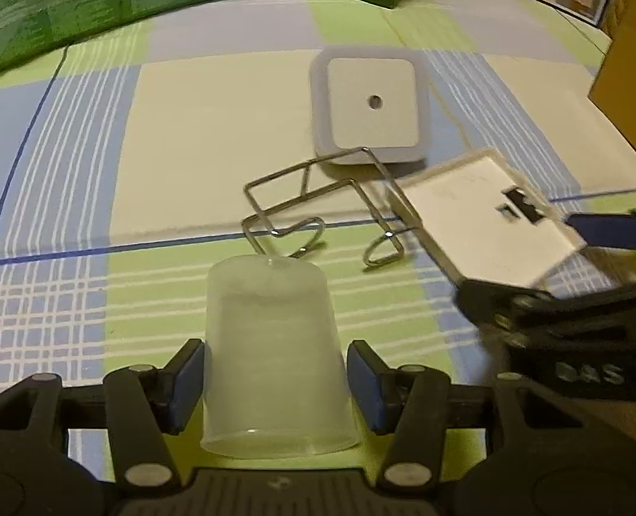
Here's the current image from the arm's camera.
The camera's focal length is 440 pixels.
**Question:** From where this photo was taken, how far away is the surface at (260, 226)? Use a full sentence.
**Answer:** From where the picture was taken, the surface at (260, 226) is about 0.216 m away.

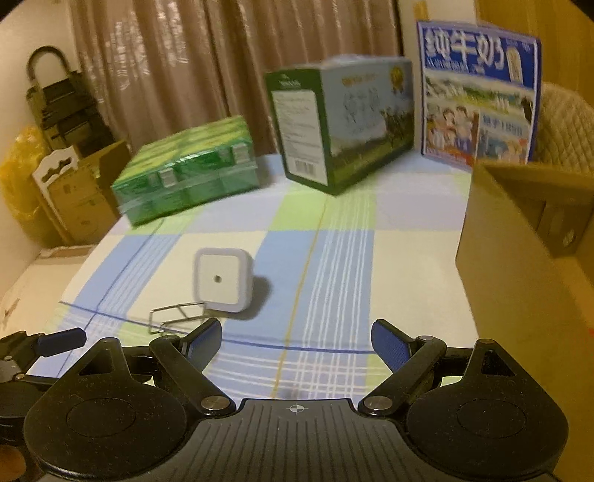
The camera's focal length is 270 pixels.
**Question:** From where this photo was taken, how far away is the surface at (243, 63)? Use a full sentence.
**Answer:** From where the picture was taken, the surface at (243, 63) is about 1.090 m away.

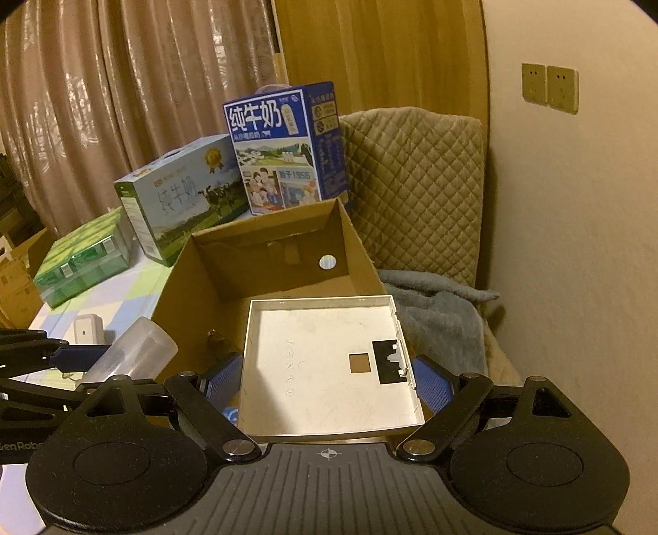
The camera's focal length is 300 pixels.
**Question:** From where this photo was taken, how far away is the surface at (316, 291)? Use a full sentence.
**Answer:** From where the picture was taken, the surface at (316, 291) is about 0.457 m away.

